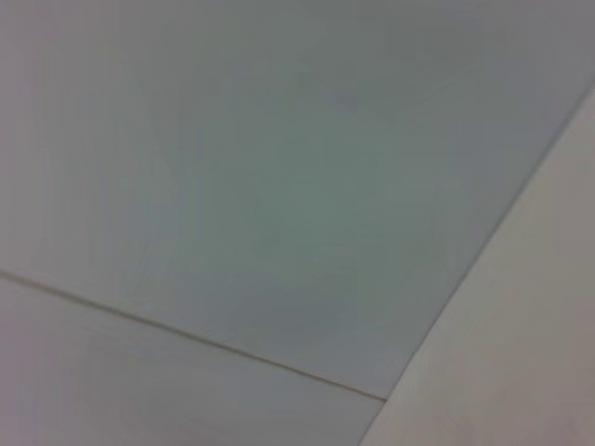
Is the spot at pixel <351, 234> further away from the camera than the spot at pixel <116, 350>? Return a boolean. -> false
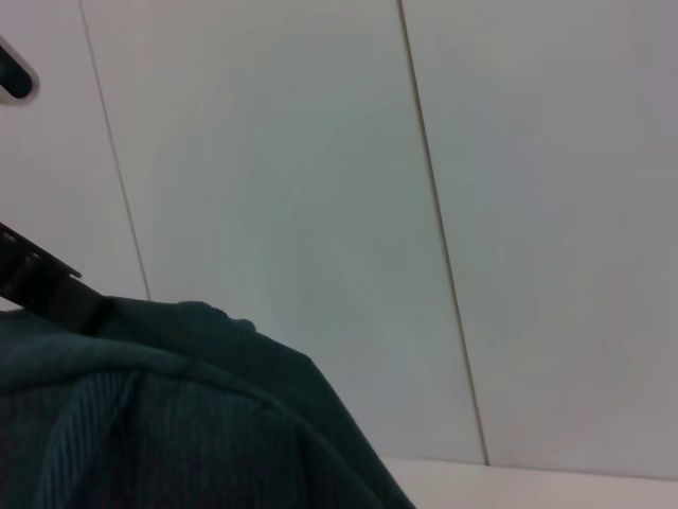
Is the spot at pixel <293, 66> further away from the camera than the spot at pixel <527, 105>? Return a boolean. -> true
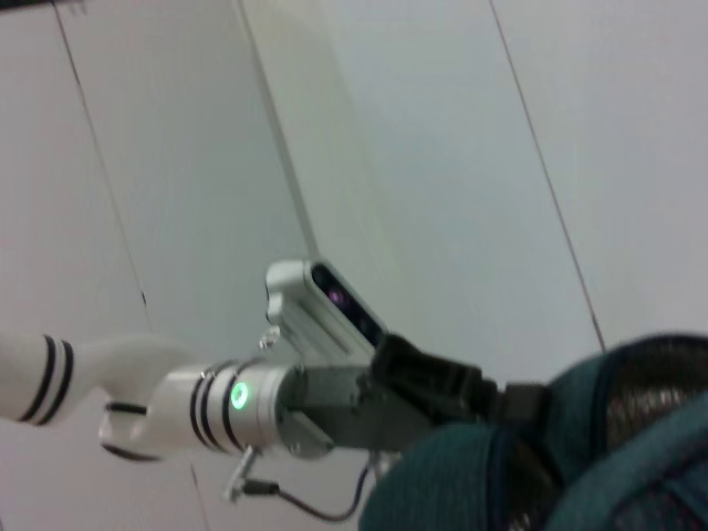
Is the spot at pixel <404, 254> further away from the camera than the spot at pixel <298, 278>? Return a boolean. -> true
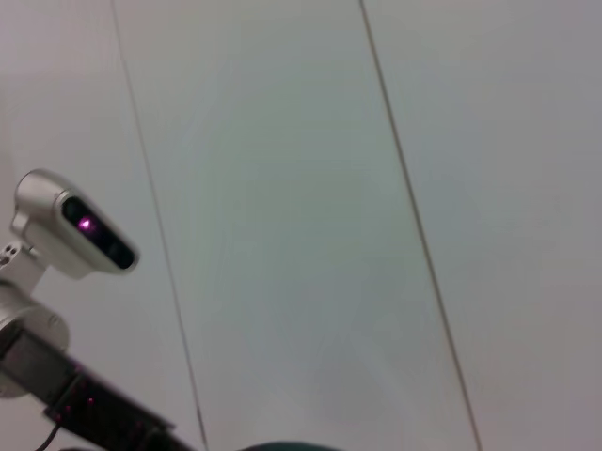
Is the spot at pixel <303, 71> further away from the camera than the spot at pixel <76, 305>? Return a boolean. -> false
